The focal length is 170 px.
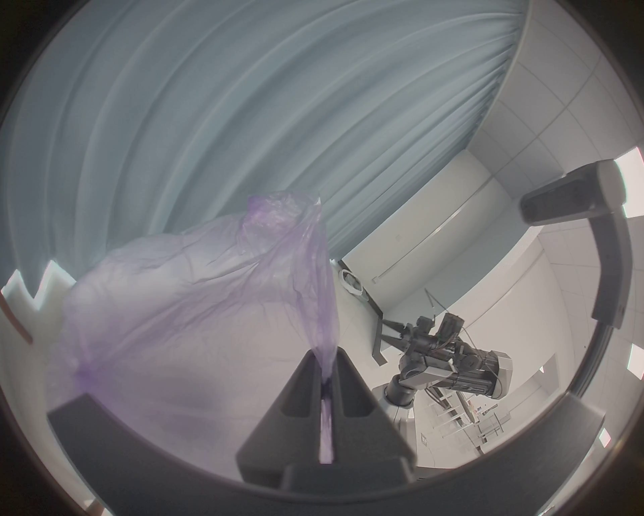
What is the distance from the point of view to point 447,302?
1.274 metres

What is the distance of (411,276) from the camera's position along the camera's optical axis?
7.462 ft

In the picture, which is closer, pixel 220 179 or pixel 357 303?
pixel 220 179

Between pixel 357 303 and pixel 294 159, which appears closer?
pixel 294 159

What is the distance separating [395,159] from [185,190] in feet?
3.924

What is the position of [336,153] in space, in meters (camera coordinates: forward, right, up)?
(0.675, 0.060, 0.450)

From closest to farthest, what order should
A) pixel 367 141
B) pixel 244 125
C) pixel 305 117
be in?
pixel 244 125 → pixel 305 117 → pixel 367 141

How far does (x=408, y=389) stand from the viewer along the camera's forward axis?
0.342m

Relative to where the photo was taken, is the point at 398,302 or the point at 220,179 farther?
the point at 398,302

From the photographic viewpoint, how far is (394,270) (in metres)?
2.341

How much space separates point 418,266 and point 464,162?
5.591 feet

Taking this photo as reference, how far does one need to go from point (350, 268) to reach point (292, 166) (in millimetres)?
2086

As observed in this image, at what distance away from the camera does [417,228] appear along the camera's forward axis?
2.196 m

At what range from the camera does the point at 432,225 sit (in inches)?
83.82

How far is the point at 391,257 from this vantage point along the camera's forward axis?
2.340 m

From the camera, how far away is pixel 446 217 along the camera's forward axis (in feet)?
6.754

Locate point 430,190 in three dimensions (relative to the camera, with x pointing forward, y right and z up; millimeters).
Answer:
(2082, 1495, 938)

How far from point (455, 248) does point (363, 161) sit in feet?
6.791

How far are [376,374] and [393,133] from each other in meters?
1.691

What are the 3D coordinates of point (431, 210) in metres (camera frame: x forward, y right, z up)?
(2.109, 1.508, 0.660)

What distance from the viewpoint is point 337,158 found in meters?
0.704

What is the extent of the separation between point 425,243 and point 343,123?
2.167 metres

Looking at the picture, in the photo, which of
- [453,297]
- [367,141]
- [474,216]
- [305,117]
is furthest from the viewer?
[474,216]
